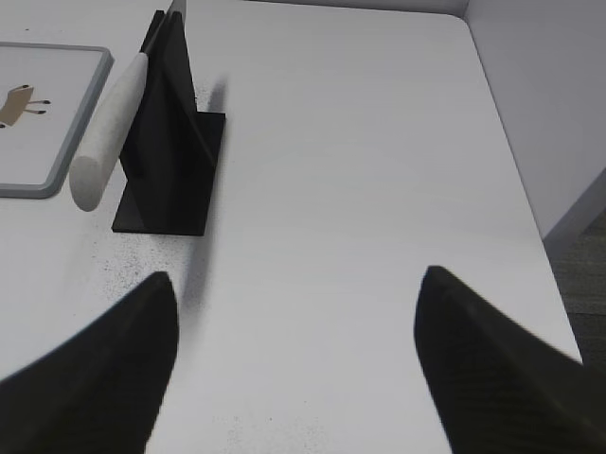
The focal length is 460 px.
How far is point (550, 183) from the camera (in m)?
0.422
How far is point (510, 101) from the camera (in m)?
0.507
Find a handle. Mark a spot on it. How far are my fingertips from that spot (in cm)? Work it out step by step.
Where the fingertips would meet: pixel (300, 306), depth ≈ 12.1 cm
Handle: pixel (99, 148), depth ≈ 26.5 cm
Ahead = object depth − fingertip depth = 26.5 − 12.1 = 14.4 cm
Right of the fingertips ≈ -11.5 cm
Down from the fingertips ≈ -6.0 cm
Distance = √(ahead² + right² + down²) = √(14.4² + (-11.5)² + (-6.0)²) = 19.4 cm
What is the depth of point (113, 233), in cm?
40.6
